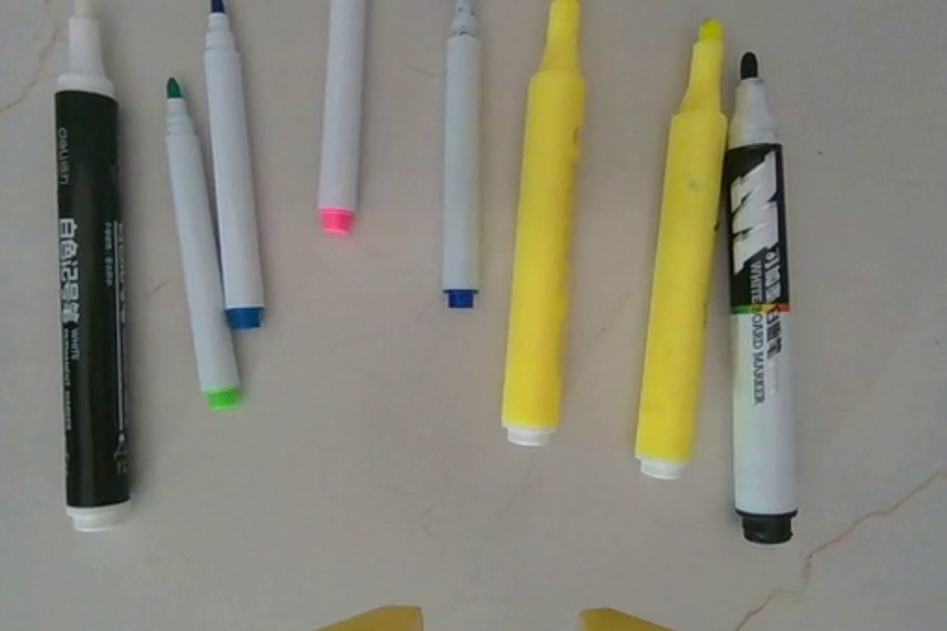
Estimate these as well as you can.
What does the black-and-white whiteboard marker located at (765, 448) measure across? 1.5 cm
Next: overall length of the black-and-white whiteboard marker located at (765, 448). 13.2 cm
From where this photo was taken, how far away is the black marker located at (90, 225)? 18.3 cm
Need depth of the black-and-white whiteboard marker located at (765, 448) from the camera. 19.8 cm
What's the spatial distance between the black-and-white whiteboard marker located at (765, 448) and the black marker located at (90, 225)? 18.6 cm
